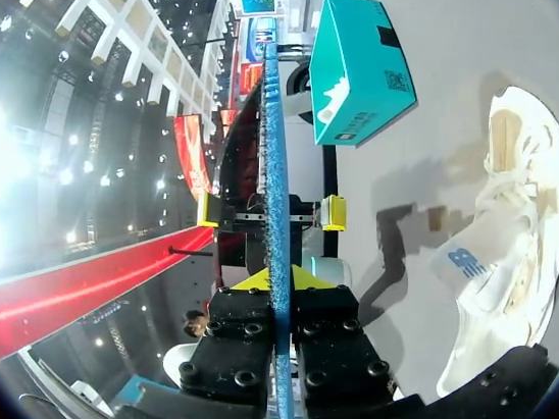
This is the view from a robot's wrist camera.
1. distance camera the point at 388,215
The point at 388,215 sits about 47.6 centimeters away.
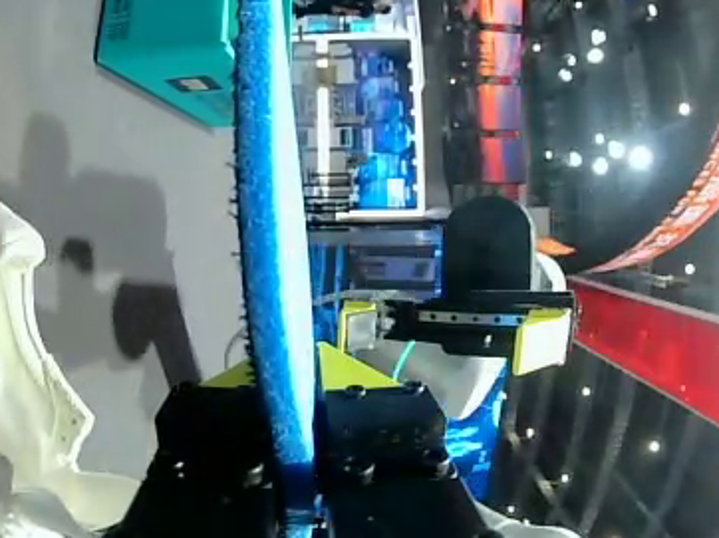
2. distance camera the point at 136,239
The point at 136,239 sits about 44.3 centimeters away.
